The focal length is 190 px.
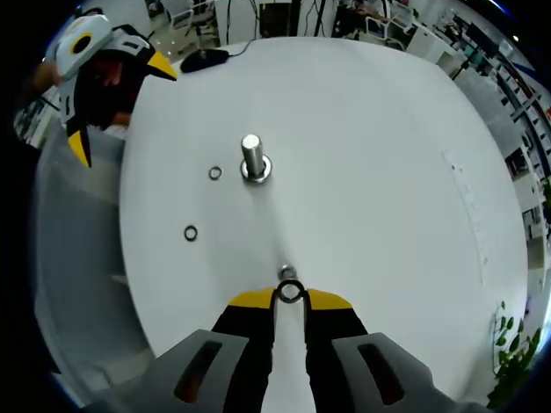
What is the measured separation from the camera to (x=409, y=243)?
0.197 m

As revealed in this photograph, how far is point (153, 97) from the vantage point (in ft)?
0.929

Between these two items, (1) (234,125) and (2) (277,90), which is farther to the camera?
(2) (277,90)

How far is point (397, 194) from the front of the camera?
218 millimetres

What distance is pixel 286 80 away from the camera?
282 millimetres

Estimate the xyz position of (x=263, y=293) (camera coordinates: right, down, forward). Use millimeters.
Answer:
(-7, 49, 96)

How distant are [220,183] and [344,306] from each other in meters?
0.193

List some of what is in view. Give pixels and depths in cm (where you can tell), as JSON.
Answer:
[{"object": "small washer", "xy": [290, 292]}, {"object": "small bolt", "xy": [286, 274], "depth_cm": 18.8}]

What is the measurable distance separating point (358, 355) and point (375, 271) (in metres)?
0.174

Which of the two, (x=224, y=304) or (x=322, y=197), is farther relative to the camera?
(x=322, y=197)

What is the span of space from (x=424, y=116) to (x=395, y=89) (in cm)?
9.0

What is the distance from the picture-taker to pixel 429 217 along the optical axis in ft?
0.682

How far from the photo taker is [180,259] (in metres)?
0.194

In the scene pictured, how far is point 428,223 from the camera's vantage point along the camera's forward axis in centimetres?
20.5

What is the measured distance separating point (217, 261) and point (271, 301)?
0.403 ft

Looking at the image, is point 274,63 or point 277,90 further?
point 274,63

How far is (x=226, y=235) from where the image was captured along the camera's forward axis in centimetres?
20.3

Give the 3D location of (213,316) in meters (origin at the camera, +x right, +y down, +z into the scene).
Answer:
(-0.071, 0.123, 0.175)
